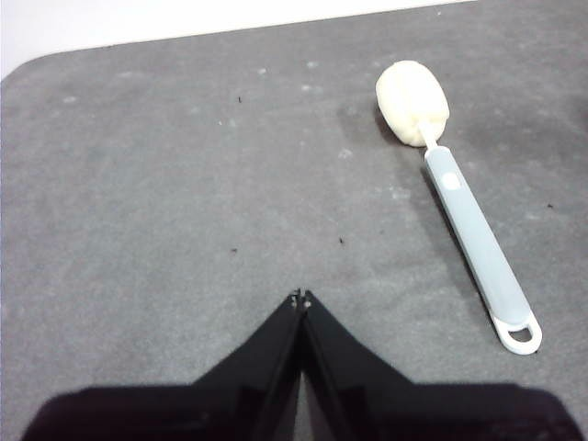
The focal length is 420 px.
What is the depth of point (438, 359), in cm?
20.9
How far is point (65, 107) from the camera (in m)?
0.494
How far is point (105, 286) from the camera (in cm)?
26.7
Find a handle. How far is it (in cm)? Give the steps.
Location: (507, 305)
Endpoints: (467, 257), (497, 243)
Size in pixels = √((497 - 467)² + (257 - 243)²) = 33 px
True size ≈ 1.8 cm
Depth = focal length × true size / size in pixels = 420 × 1.8 / 33 = 22.9 cm
